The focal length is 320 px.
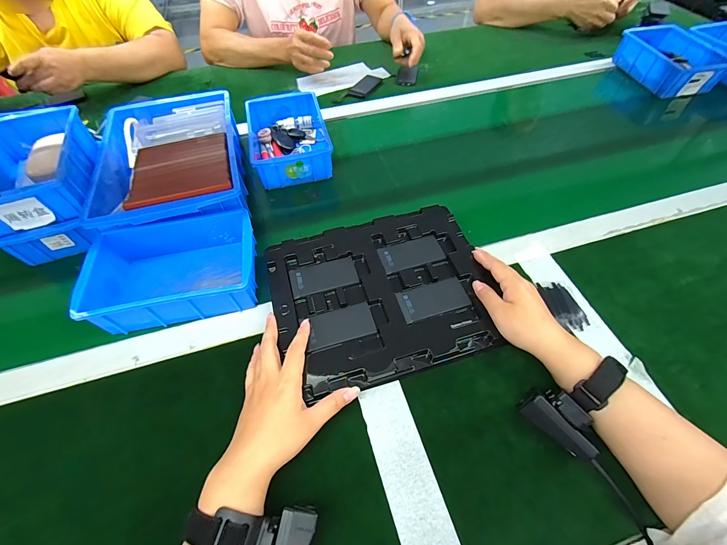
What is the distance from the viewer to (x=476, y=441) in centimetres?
33.5

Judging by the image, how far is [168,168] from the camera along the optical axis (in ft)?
1.607

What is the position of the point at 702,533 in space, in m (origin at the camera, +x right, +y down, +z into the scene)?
(0.275, 0.212, 0.261)

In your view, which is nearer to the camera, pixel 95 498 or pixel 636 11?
pixel 95 498

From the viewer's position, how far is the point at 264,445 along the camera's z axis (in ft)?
0.944

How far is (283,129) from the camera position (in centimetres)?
63.3

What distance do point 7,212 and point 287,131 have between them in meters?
0.429

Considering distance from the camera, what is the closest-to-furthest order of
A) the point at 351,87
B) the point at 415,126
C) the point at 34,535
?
the point at 34,535 < the point at 415,126 < the point at 351,87

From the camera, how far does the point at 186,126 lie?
1.775 ft

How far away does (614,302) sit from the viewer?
1.398 ft

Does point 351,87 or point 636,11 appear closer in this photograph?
point 351,87

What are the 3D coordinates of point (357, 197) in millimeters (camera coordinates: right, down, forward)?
(-11, -127, 544)

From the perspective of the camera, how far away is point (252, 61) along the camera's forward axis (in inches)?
32.57

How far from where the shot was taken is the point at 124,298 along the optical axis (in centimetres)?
42.2

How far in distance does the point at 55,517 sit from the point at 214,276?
0.282m

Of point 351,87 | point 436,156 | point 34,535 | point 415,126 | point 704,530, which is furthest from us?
point 351,87

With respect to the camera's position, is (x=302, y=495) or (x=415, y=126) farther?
(x=415, y=126)

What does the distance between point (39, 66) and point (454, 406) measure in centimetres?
96.4

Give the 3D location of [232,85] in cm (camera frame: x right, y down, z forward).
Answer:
(-32.1, -45.7, 78.6)

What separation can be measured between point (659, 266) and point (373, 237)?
1.369 feet

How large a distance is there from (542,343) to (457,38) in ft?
3.066

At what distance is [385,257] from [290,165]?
0.795ft

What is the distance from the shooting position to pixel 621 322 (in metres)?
0.410
